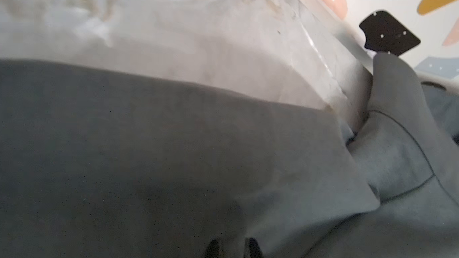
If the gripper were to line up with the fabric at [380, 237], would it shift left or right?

right

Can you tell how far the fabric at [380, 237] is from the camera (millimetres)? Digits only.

119

